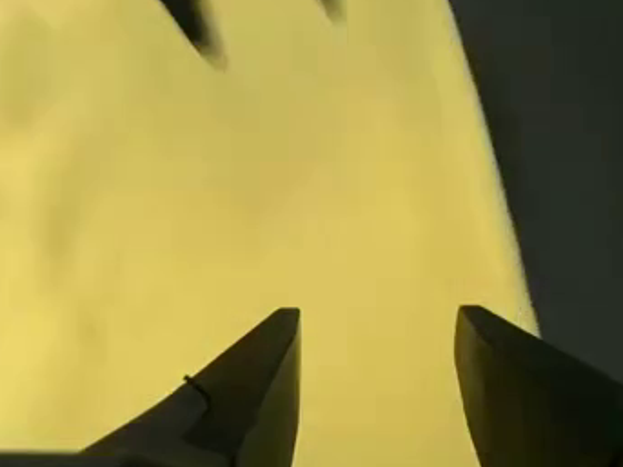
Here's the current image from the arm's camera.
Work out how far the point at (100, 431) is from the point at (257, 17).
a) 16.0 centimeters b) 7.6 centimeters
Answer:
a
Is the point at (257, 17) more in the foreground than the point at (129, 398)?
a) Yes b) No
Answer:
b
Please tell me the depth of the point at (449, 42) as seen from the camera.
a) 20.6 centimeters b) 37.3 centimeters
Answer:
a
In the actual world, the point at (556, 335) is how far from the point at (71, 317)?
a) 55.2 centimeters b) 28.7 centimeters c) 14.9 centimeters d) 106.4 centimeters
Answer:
c
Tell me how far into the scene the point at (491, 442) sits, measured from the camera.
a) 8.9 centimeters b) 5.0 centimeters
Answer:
a
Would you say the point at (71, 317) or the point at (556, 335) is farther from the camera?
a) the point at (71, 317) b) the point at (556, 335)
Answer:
a
